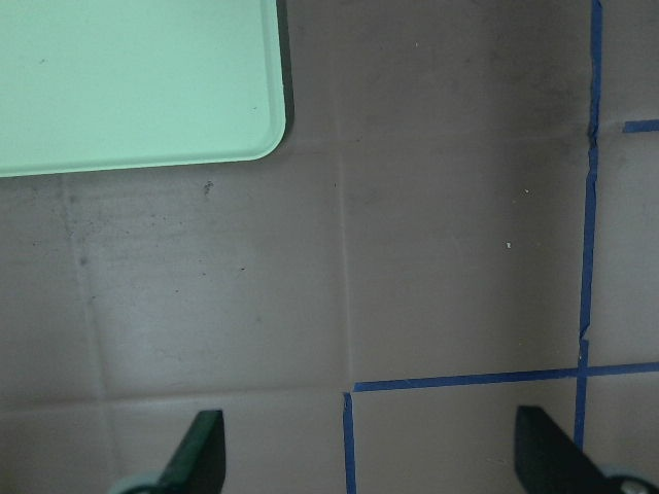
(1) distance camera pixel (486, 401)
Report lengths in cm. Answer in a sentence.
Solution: That's 48.4 centimeters.
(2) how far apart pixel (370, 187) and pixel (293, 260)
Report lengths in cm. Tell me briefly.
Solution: Just about 9.9 centimeters.
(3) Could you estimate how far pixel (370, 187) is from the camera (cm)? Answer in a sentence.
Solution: I'd estimate 43.8 centimeters.
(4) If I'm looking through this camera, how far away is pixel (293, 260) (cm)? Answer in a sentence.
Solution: It's roughly 45.1 centimeters from the lens.
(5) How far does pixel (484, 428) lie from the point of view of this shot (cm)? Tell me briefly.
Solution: 49.0 centimeters or so.
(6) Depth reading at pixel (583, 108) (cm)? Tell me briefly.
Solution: Close to 42.7 centimeters.
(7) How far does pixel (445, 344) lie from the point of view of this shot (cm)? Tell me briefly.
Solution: 47.1 centimeters.
